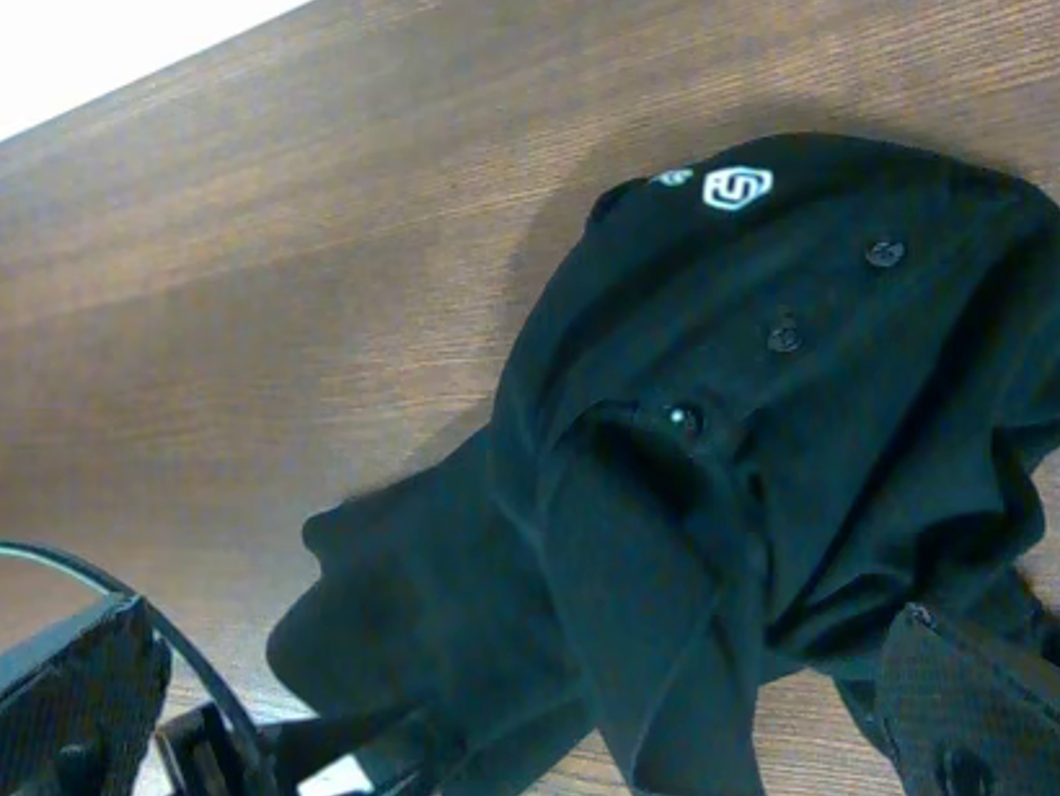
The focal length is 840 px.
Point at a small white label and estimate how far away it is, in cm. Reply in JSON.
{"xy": [738, 184], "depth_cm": 28.1}
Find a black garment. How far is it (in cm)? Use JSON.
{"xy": [789, 401], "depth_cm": 25.9}
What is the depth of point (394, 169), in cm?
43.0
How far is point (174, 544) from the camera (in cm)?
49.0
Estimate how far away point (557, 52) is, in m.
0.386
